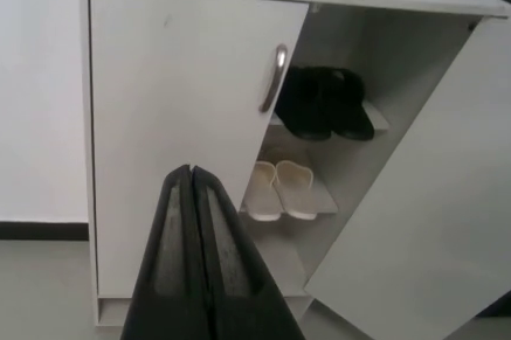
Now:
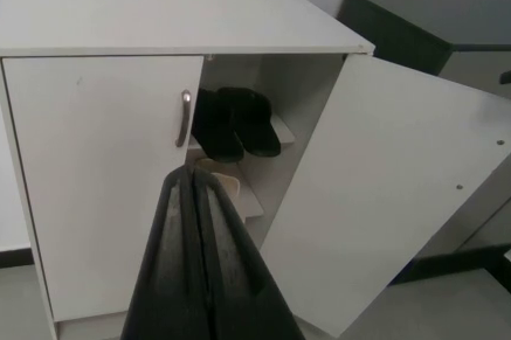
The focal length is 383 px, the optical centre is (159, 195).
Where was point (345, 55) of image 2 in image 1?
[476, 21]
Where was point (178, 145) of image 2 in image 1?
[262, 111]
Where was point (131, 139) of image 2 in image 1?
[212, 98]
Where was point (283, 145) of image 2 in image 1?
[376, 131]
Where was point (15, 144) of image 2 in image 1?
[90, 88]
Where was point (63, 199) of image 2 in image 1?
[130, 159]
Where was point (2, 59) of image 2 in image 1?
out of view
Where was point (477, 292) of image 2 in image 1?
out of view
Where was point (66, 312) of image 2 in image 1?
[110, 290]
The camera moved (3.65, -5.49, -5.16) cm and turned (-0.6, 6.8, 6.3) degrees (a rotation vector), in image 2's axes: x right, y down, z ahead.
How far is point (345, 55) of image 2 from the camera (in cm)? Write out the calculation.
Same point in image 1: (476, 21)
Lens distortion: too large to triangulate
Depth by eye: about 58.0 cm
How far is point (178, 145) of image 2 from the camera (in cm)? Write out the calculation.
Same point in image 1: (262, 111)
Lens distortion: small
Corrected for the turn = (262, 111) rotated by (0.6, -6.8, -6.3) degrees = (205, 101)
Disparity in y = 101 - 145 = -44 px
Pixels from centre = 101 - 195 = -94 px
Depth = (focal length * move down - pixels from centre * move ahead) / disparity = (383 * (-5.49) - (-94) * (-5.16)) / (-44) = (-2102.67 - 485.04) / (-44) = -2587.71 / (-44) = 58.8 cm
